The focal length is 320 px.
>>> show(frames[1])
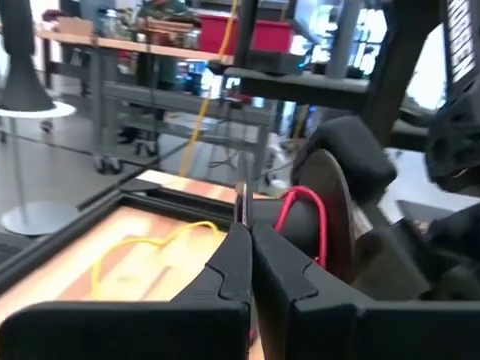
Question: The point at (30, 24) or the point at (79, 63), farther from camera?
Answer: The point at (79, 63)

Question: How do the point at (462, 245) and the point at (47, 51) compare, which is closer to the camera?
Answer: The point at (462, 245)

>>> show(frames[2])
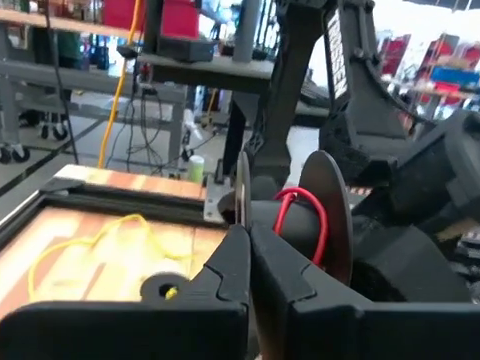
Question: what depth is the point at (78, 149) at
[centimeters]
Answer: 259 cm

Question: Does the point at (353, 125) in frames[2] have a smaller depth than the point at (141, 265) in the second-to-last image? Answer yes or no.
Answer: Yes

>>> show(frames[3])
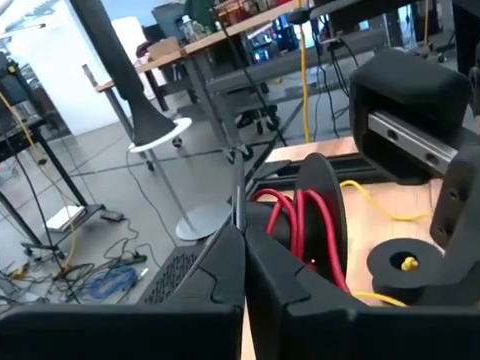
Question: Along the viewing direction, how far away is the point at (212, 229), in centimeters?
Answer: 191 cm

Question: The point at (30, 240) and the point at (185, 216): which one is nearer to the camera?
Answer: The point at (185, 216)

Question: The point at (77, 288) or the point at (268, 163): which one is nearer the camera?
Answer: The point at (268, 163)

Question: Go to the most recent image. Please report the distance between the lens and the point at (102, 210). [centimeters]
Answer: 267 cm

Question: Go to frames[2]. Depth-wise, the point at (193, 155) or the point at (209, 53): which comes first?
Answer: The point at (209, 53)

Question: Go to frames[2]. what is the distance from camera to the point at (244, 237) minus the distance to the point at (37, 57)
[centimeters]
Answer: -221 cm

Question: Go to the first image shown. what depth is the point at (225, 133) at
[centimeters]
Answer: 226 cm

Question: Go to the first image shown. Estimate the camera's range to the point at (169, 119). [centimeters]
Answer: 286 cm

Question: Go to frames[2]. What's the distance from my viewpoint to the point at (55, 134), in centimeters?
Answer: 269 cm

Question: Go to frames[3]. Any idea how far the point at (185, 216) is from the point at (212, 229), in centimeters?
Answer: 20 cm

